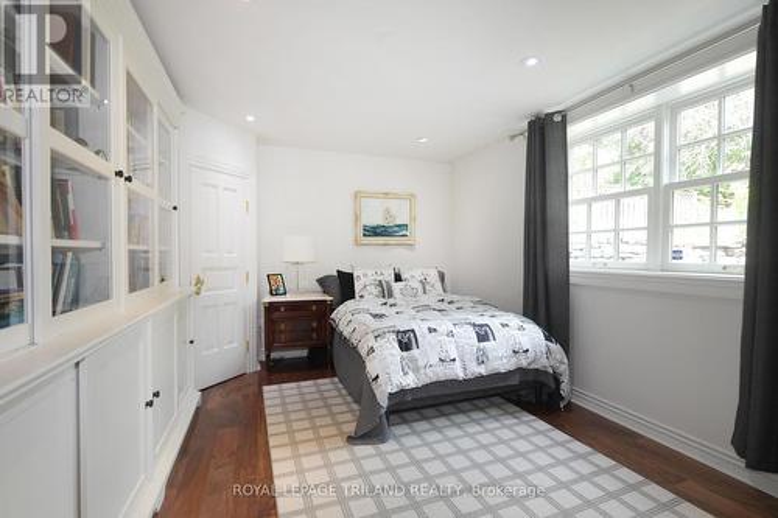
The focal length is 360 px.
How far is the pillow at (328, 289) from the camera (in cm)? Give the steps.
Edge pixels: (320, 276), (339, 305)
Actual size ≈ 38.6 cm
Apparent size = √((339 - 320)² + (305 - 276)²) = 35 px
Distance = focal length · actual size / apparent size = 360 · 38.6 / 35 = 397.0 cm
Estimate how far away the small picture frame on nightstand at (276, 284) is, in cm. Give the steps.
Edge pixels: (276, 273), (276, 296)
Actual size ≈ 24.7 cm
Apparent size = 296 - 273 = 23 px
Distance = focal length · actual size / apparent size = 360 · 24.7 / 23 = 386.6 cm
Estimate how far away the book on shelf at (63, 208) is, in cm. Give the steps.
Edge pixels: (61, 178), (66, 239)
Actual size ≈ 20.1 cm
Apparent size = √((66 - 61)² + (239 - 178)²) = 61 px
Distance = focal length · actual size / apparent size = 360 · 20.1 / 61 = 118.6 cm
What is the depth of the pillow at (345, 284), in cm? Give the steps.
Edge pixels: (340, 269), (344, 302)
Actual size ≈ 36.3 cm
Apparent size = √((344 - 340)² + (302 - 269)²) = 33 px
Distance = focal length · actual size / apparent size = 360 · 36.3 / 33 = 396.0 cm
